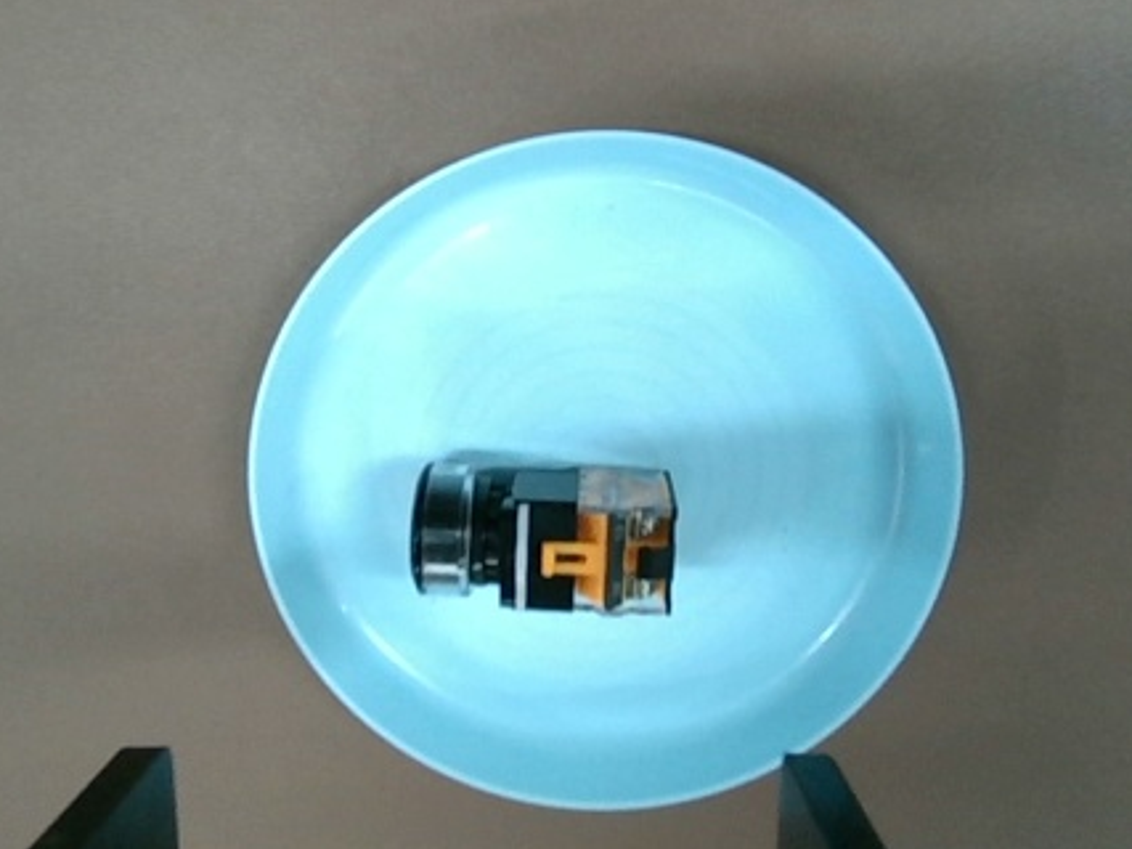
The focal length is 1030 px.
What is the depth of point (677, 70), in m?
0.260
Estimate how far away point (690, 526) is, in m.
0.286
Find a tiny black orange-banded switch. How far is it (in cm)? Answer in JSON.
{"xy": [552, 539], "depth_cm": 25.3}
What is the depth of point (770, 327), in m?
0.268
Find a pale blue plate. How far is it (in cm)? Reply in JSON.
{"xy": [854, 327], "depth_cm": 26.5}
